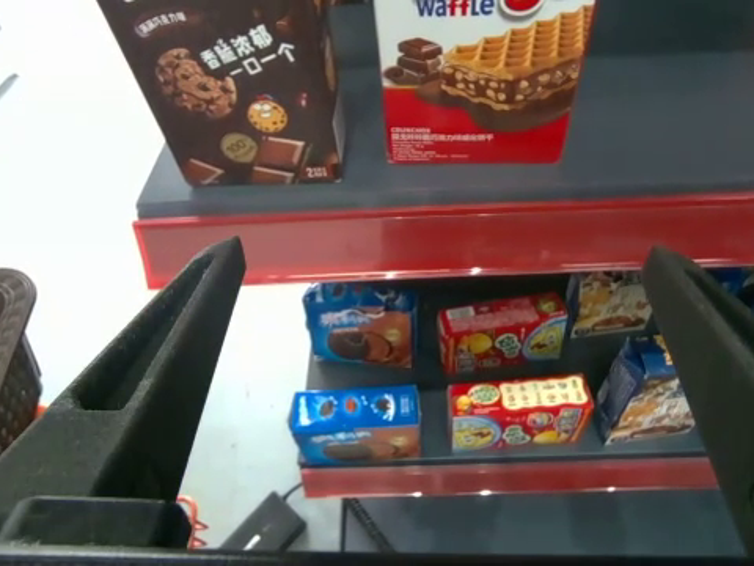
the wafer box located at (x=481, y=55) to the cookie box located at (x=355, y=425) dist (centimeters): 38.0
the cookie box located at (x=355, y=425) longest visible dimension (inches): 4.9
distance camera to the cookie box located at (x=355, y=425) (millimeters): 511
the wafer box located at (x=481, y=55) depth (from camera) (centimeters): 22.3
